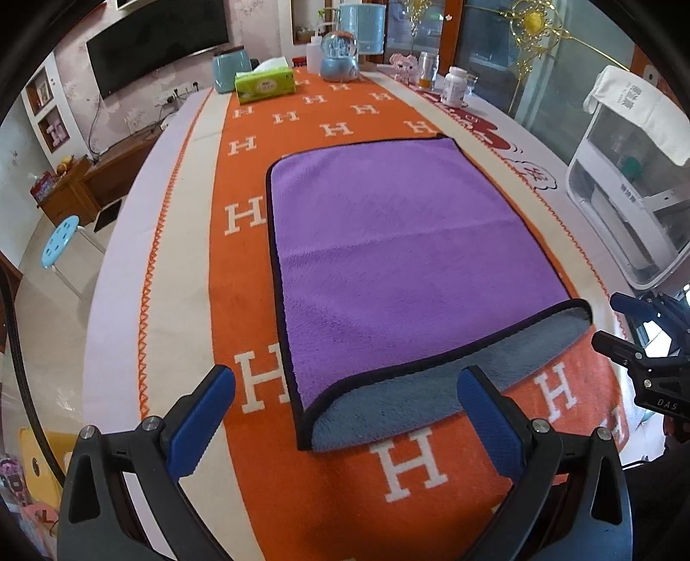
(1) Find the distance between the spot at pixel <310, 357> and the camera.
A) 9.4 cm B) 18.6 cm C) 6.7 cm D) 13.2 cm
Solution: B
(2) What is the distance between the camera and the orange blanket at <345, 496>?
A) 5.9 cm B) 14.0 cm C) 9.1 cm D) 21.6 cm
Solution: B
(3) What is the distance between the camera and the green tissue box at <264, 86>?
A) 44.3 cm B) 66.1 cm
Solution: A
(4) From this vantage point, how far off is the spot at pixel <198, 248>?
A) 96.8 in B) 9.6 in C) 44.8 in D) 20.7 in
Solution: B
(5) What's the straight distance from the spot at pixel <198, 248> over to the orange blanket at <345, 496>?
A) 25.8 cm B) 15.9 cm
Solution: A
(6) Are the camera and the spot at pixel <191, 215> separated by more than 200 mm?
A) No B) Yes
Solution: B
